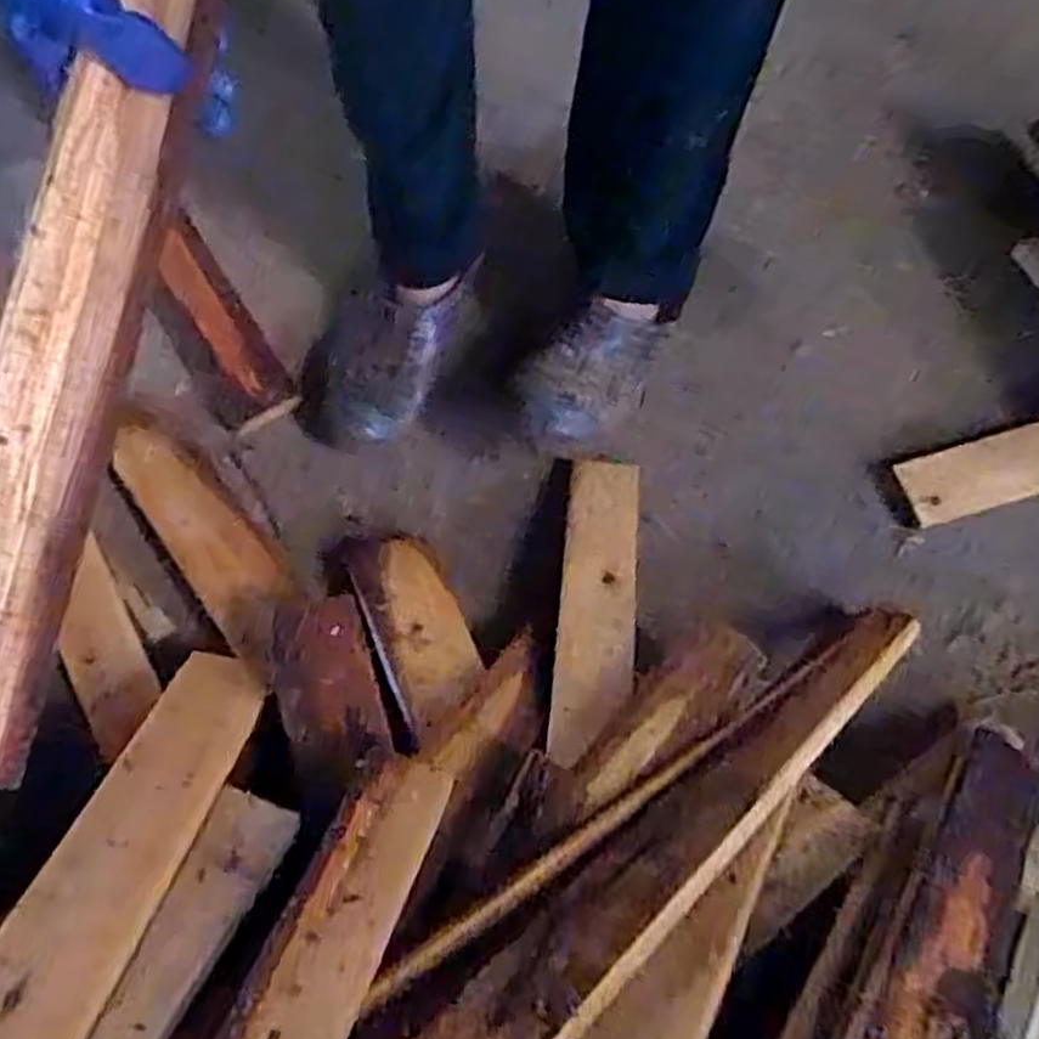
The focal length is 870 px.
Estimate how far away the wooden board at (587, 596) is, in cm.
59.6
